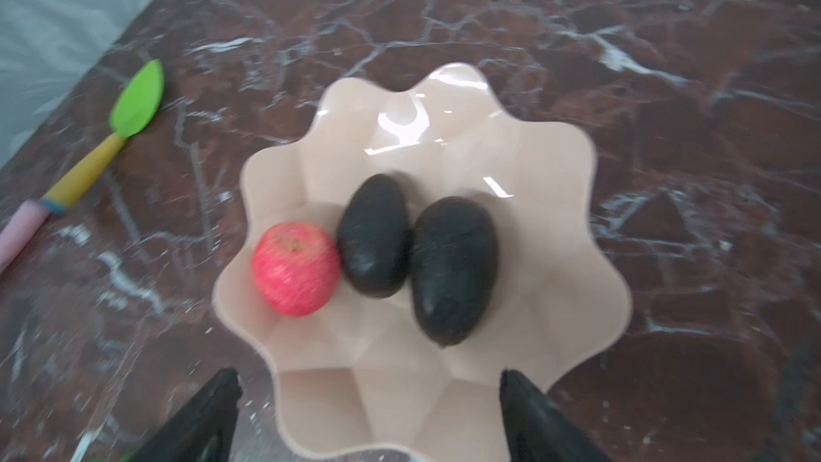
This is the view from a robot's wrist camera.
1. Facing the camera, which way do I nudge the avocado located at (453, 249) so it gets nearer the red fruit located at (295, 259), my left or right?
right
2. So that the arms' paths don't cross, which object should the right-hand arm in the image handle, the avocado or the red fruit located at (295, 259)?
the avocado
